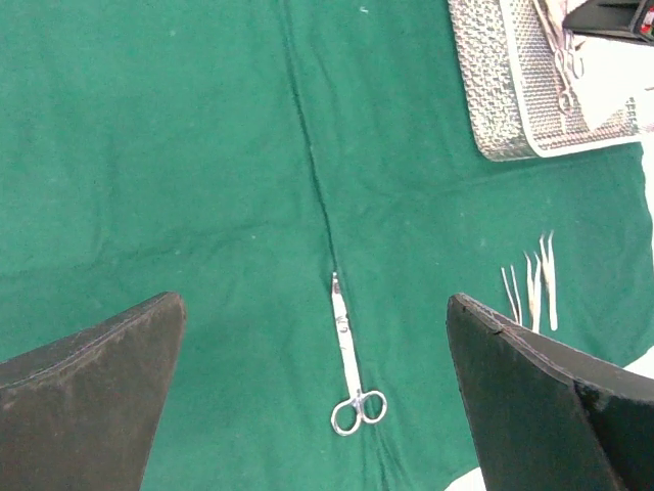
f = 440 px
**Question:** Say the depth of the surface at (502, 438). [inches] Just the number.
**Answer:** 4.0

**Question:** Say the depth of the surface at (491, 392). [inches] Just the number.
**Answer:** 4.2

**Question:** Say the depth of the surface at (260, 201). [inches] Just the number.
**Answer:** 13.5

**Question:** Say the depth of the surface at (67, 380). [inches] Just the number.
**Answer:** 3.3

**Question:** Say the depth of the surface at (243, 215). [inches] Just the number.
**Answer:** 13.2

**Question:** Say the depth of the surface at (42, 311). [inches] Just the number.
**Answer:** 10.5

